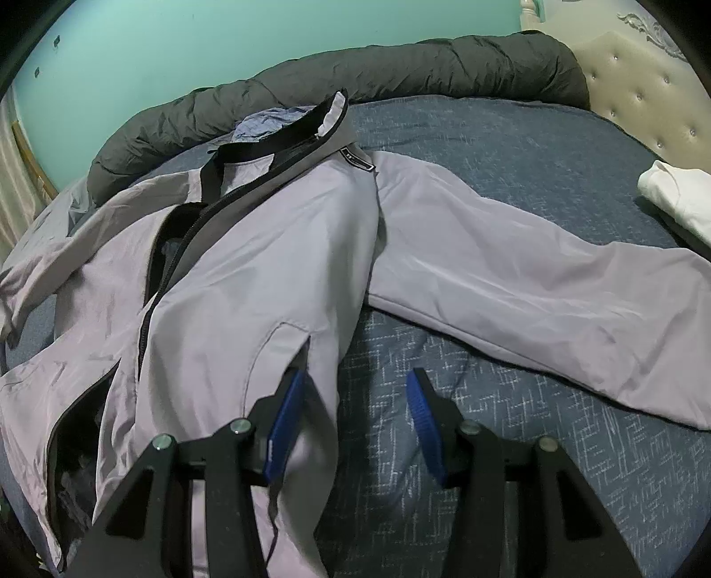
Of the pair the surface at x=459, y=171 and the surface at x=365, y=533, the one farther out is the surface at x=459, y=171.
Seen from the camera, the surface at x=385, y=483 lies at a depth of 12.4 cm.
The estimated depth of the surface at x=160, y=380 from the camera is 11.6 cm.
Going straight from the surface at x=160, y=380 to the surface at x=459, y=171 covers 33.6 cm.
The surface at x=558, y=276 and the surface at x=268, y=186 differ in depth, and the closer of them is the surface at x=558, y=276.
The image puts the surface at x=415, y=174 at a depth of 22.2 cm.
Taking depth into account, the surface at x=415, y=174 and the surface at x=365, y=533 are 26.7 cm apart.
